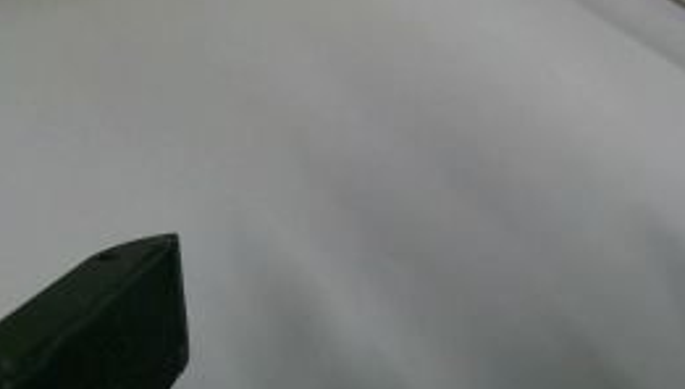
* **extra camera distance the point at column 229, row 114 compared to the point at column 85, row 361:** 9.9 cm
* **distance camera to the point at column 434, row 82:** 15.8 cm
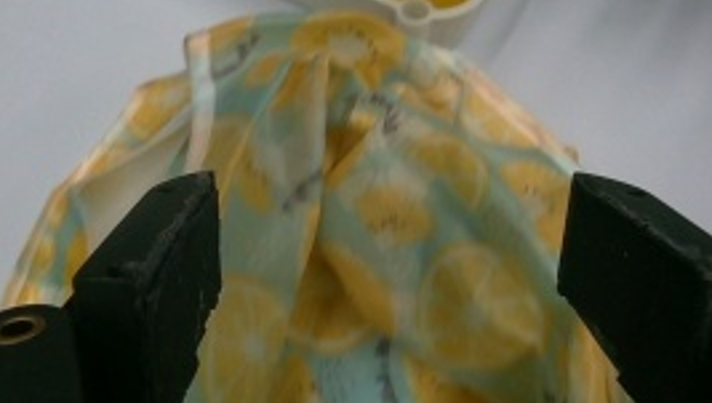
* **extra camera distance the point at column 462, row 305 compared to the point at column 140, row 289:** 12.7 cm
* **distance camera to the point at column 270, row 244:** 20.1 cm
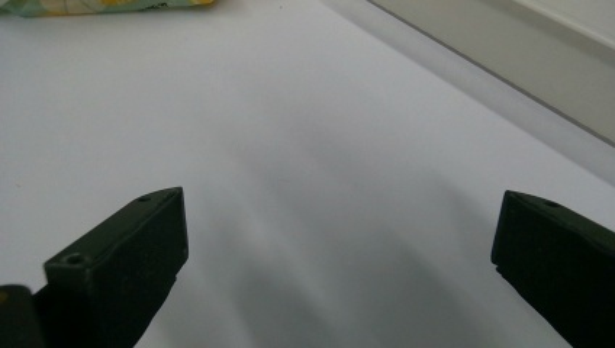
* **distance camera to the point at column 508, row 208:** 8.2 cm
